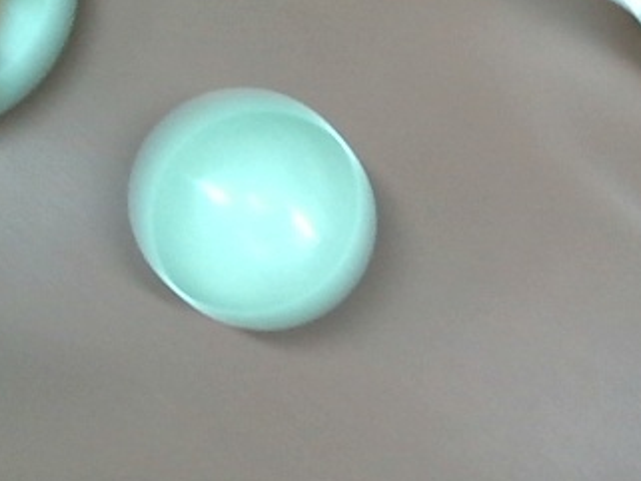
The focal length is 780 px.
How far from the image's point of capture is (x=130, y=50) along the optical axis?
52.7cm

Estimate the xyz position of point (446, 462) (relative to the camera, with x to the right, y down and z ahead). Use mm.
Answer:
(83, 147, 500)

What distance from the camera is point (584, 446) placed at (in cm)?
50.6

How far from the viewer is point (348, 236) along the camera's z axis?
477mm

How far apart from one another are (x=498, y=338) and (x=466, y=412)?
54 millimetres

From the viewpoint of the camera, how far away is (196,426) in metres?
0.50

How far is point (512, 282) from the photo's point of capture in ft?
1.70

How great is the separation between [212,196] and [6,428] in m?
0.19

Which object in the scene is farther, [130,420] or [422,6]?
[422,6]

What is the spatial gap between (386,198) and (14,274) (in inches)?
9.52

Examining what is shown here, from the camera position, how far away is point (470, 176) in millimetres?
527

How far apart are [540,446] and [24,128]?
39.6 centimetres

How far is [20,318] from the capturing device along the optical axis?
50.0 cm

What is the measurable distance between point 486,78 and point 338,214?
0.491 feet

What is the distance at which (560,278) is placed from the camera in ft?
1.71

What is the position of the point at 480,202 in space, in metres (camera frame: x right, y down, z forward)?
(0.110, -0.026, 0.525)

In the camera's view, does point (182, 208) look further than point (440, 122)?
No

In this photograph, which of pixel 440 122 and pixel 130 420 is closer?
pixel 130 420

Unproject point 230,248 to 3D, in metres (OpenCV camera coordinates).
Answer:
(-0.056, 0.006, 0.499)

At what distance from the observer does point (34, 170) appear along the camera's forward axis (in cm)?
51.3

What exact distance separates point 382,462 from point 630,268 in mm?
218
